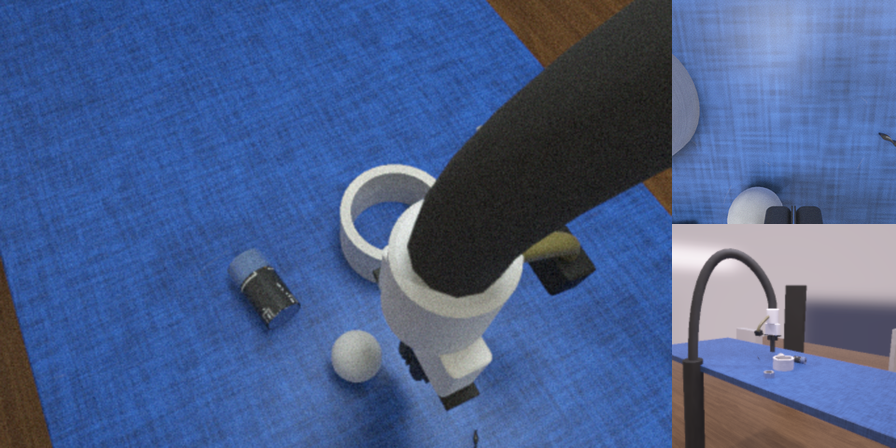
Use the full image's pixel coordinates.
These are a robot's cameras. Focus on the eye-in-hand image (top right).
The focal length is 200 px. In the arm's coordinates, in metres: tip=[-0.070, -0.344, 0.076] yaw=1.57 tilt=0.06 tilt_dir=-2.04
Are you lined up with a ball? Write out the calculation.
Ball: at (752, 206)
Spot straight below the gripper: (796, 165)
Offset right in the picture: about -0.027 m
Offset up in the picture: about -0.012 m
Picture right, in the arm's axes = (cos(yaw), sin(yaw)) = (cos(1.57), sin(1.57)) = (0.001, 1.000)
Picture up, in the arm's axes = (-sin(yaw), cos(yaw)) = (-1.000, 0.001)
Move = offset right * picture right + offset up * picture up = -0.027 * (0.001, 1.000) + (-0.012) * (-1.000, 0.001) = (0.012, -0.027) m
Goal = tip + move = (-0.070, -0.344) + (0.012, -0.027) = (-0.058, -0.371) m
Length of the move = sqrt(0.012^2 + (-0.027)^2) = 0.030 m
Lined up (within 0.02 m)? 0.030 >= 0.02, so no
